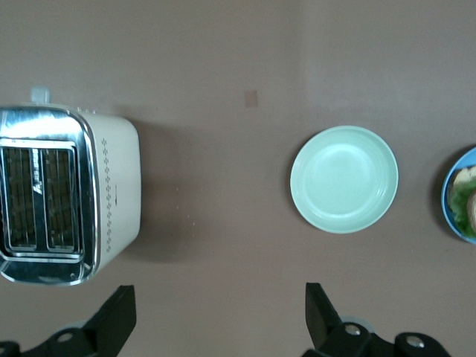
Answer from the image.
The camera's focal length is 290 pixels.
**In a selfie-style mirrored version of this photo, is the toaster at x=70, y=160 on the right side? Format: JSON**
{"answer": "yes"}

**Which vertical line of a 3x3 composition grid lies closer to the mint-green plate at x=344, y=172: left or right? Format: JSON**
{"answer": "right"}

